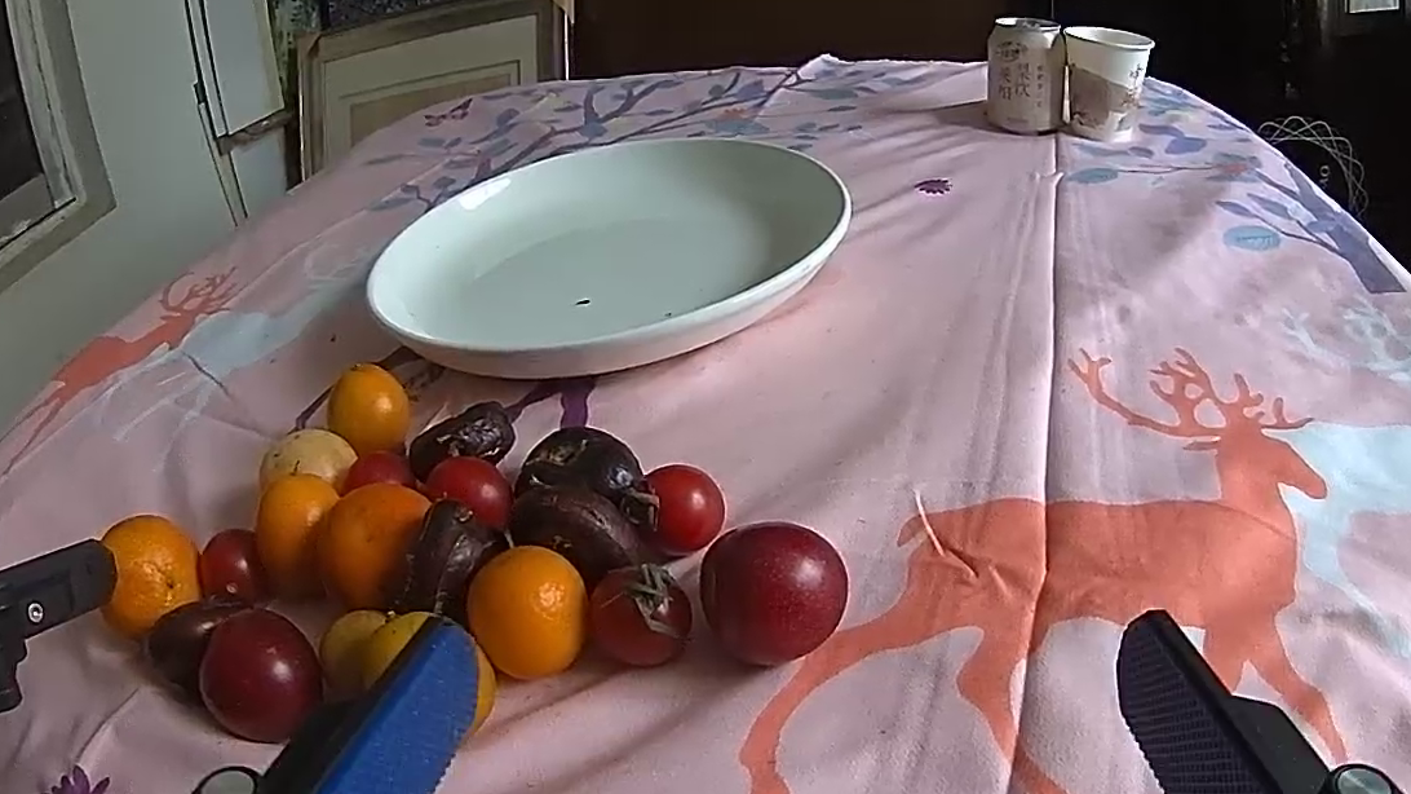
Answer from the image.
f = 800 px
To fit around the red tomato @ (642,616), the fingers should spread 28 millimetres.
Straight-line distance, the white plate @ (628,255) to the red tomato @ (642,616): 270 millimetres.
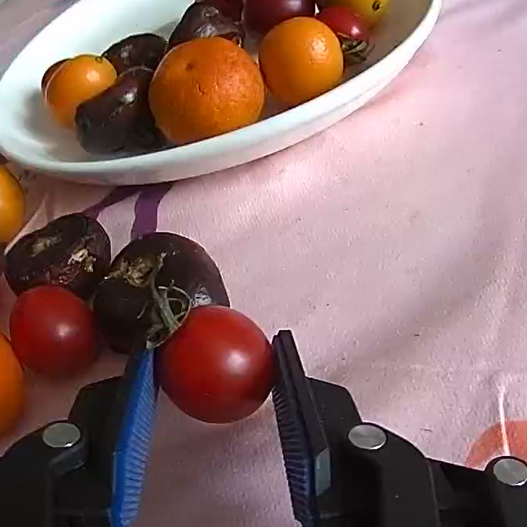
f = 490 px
Straight-line distance, the red tomato @ (219,359) to the dark chestnut @ (70,252): 84 millimetres.
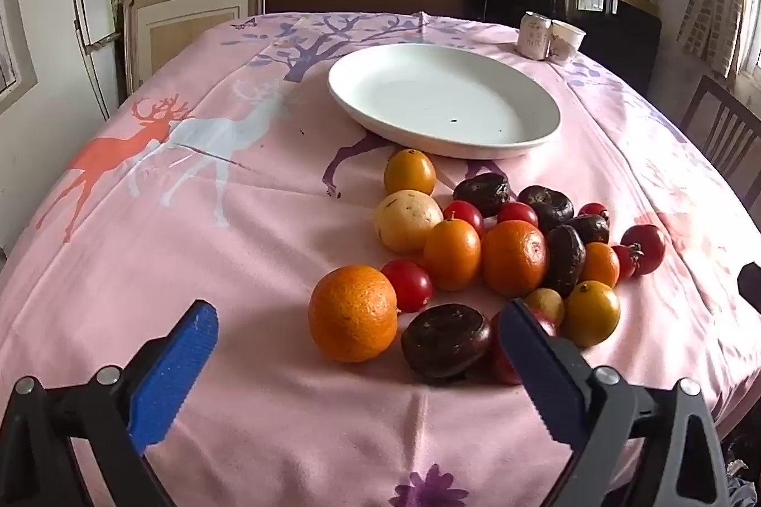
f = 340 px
Straight-line distance, the paper cup @ (565,40) to the small orange fruit @ (351,313): 670 millimetres.
